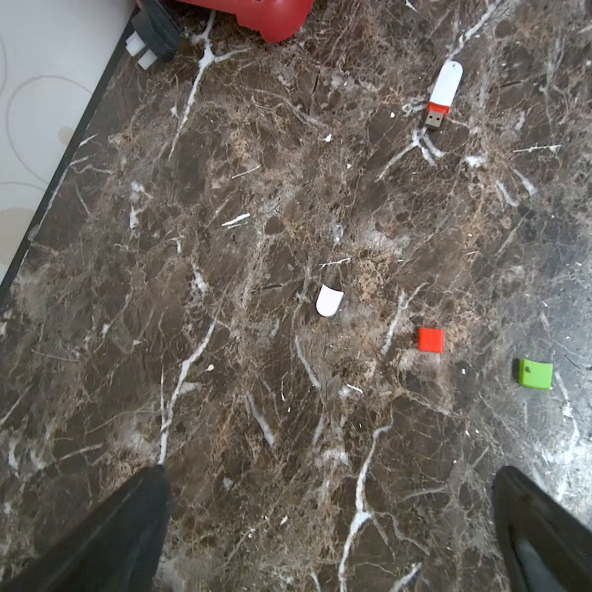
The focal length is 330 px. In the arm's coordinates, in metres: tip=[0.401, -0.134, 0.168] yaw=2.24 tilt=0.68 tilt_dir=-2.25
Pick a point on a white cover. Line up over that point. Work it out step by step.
White cover: pixel (329, 301)
Where the gripper would land: (366, 411)
Offset right in the image ≈ -0.027 m
Offset up in the image ≈ 0.077 m
Image right, in the arm's axes = (cos(yaw), sin(yaw)) = (cos(2.24), sin(2.24)) = (-0.620, 0.784)
Image up, in the arm's axes = (-sin(yaw), cos(yaw)) = (-0.784, -0.620)
Move = offset right × image right + offset up × image up = -0.027 × (-0.620, 0.784) + 0.077 × (-0.784, -0.620) = (-0.044, -0.069) m
Goal = tip + move = (0.401, -0.134) + (-0.044, -0.069) = (0.357, -0.203) m
Distance to move = √((-0.044)² + (-0.069)²) = 0.082 m
Already lined up (within 0.02 m)? 0.082 ≥ 0.02, so no
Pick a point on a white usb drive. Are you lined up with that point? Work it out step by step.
White usb drive: pixel (442, 95)
Where the gripper would land: (366, 411)
Offset right in the image ≈ 0.069 m
Offset up in the image ≈ 0.232 m
Image right, in the arm's axes = (cos(yaw), sin(yaw)) = (cos(2.24), sin(2.24)) = (-0.620, 0.784)
Image up, in the arm's axes = (-sin(yaw), cos(yaw)) = (-0.784, -0.620)
Move = offset right × image right + offset up × image up = 0.069 × (-0.620, 0.784) + 0.232 × (-0.784, -0.620) = (-0.225, -0.090) m
Goal = tip + move = (0.401, -0.134) + (-0.225, -0.090) = (0.176, -0.224) m
Distance to move = √((-0.225)² + (-0.090)²) = 0.242 m
Lined up (within 0.02 m)? 0.242 ≥ 0.02, so no
